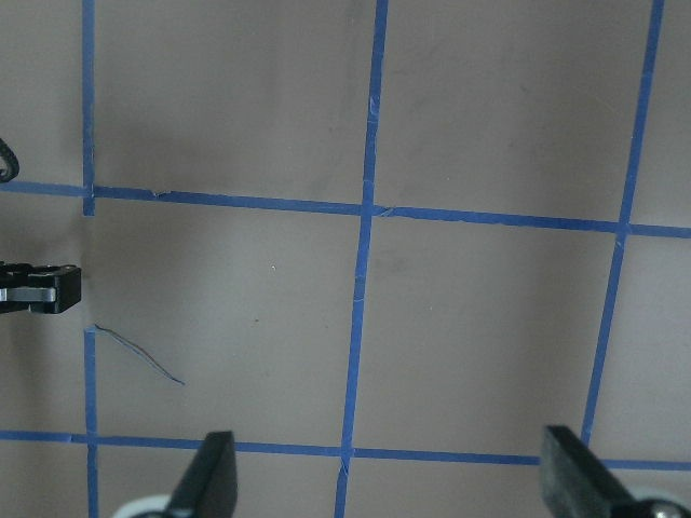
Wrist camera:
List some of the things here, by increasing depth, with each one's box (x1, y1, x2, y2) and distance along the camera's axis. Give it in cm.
- thin blue thread: [82, 0, 95, 216], 43.3 cm
- thin blue thread: [84, 328, 98, 518], 46.7 cm
- thin blue thread: [93, 324, 185, 386], 46.9 cm
- thin blue thread: [334, 0, 388, 518], 50.2 cm

